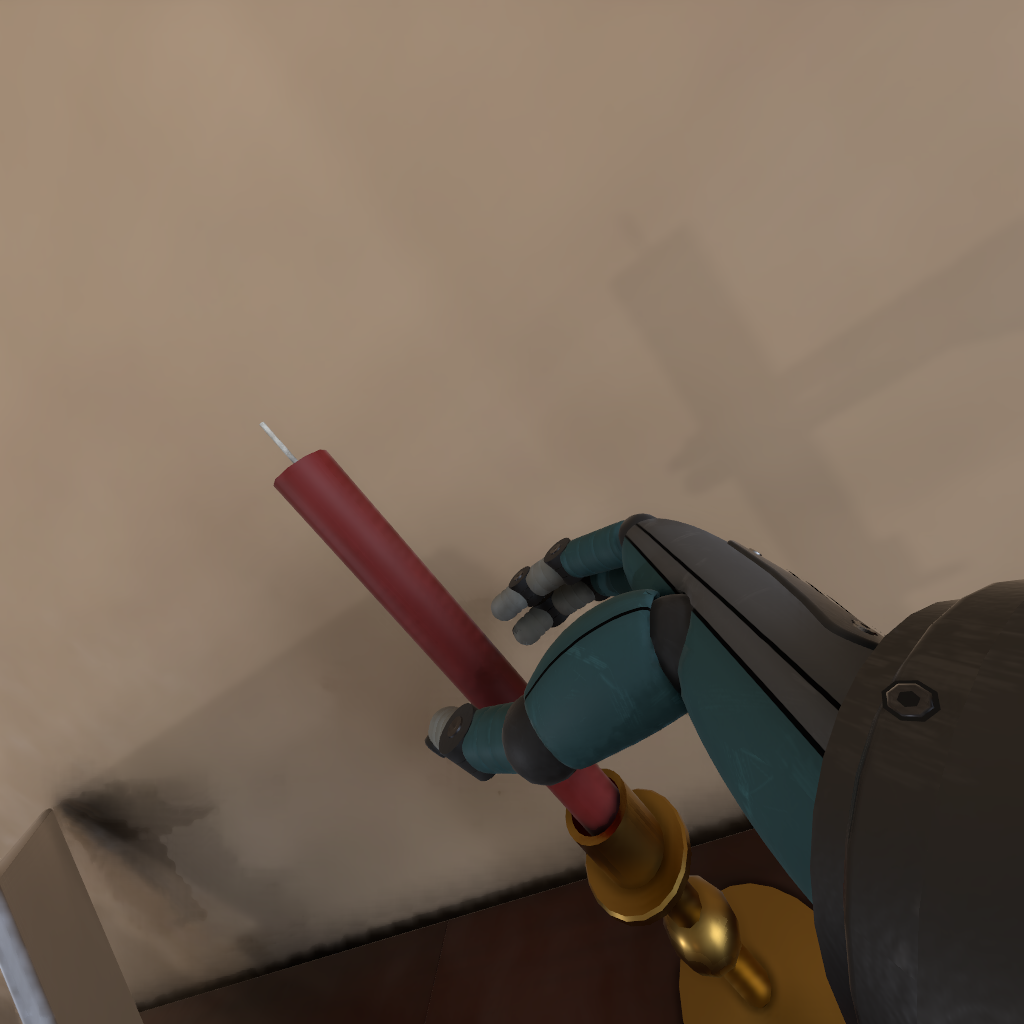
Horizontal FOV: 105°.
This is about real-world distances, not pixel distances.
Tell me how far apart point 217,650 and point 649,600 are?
33.3cm

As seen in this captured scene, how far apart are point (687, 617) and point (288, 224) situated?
239 millimetres

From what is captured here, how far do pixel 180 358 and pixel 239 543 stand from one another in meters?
0.111

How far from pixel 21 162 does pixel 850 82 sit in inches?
14.69

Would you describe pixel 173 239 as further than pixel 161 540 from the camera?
No

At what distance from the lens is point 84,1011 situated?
0.216 m

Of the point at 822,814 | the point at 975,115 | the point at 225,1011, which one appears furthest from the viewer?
the point at 225,1011

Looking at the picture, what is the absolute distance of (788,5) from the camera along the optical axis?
14.0 centimetres

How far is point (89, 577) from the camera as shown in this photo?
28.3 centimetres

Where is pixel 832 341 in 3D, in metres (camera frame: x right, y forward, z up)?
(0.139, 0.171, 0.074)

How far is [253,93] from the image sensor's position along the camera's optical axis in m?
0.173

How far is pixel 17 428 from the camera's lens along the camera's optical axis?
250mm

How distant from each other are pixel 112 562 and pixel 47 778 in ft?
0.973

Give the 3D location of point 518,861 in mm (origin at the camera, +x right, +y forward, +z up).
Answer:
(5, 316, -281)

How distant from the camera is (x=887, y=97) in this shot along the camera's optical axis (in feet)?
0.473

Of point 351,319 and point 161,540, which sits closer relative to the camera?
point 351,319

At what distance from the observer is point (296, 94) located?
0.170 metres

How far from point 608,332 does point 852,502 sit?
0.473 ft

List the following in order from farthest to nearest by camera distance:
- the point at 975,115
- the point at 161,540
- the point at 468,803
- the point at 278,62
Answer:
the point at 468,803, the point at 161,540, the point at 278,62, the point at 975,115

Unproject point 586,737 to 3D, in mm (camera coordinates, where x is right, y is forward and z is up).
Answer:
(14, 75, -43)

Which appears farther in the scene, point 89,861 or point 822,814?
point 89,861

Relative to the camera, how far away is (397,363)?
202 millimetres

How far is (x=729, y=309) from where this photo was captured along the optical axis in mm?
173
